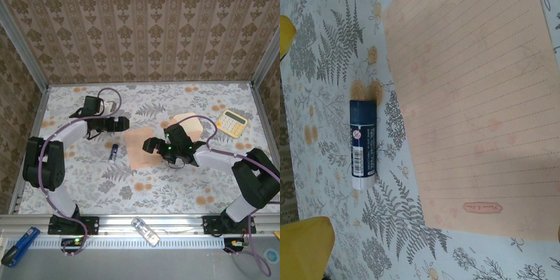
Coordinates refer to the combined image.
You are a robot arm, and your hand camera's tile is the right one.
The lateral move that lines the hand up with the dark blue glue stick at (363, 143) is 8.5 cm left.
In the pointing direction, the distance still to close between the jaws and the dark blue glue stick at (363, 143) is 14.6 cm.
